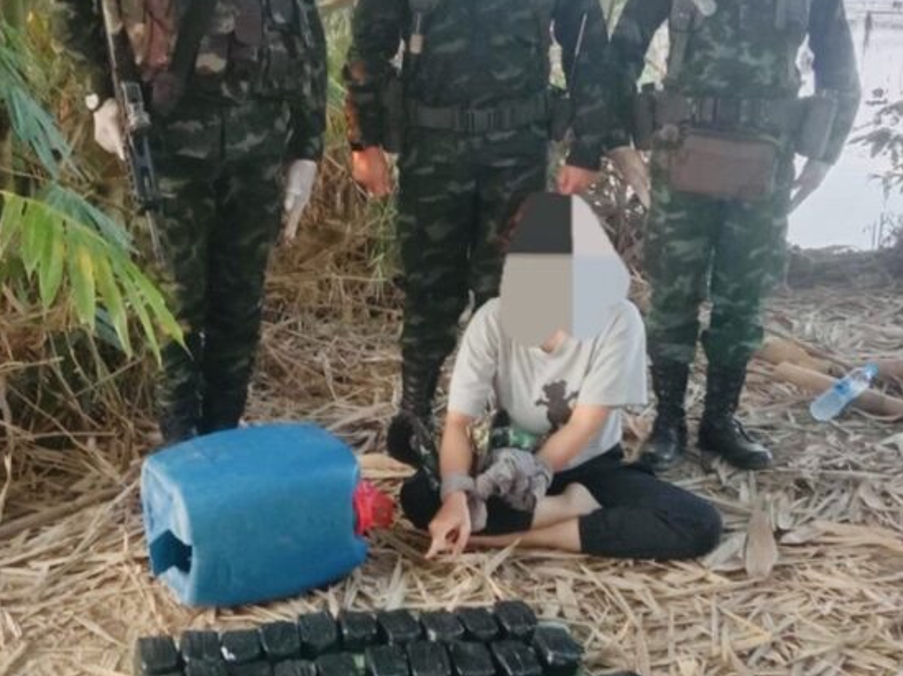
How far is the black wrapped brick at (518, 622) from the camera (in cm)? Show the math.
Endpoints: (495, 618), (537, 618)
True size: about 8.1 cm
Size in the image = 537 - 495 = 42 px
Focal length: about 1200 px
Depth = focal length * true size / size in the image = 1200 * 8.1 / 42 = 231.4 cm
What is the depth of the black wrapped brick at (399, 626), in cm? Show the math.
Endpoints: (380, 628), (421, 628)
True size: about 7.7 cm
Size in the image = 421 - 380 = 41 px
Depth = focal length * true size / size in the image = 1200 * 7.7 / 41 = 225.4 cm
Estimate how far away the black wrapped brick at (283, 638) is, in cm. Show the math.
Endpoints: (277, 620), (285, 659)
True size: about 7.2 cm
Size in the image = sqrt((285 - 277)^2 + (659 - 620)^2) = 40 px
Depth = focal length * true size / size in the image = 1200 * 7.2 / 40 = 216.0 cm
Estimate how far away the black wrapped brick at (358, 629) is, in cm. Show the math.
Endpoints: (358, 611), (358, 652)
True size: about 7.7 cm
Size in the image = 652 - 611 = 41 px
Depth = focal length * true size / size in the image = 1200 * 7.7 / 41 = 225.4 cm
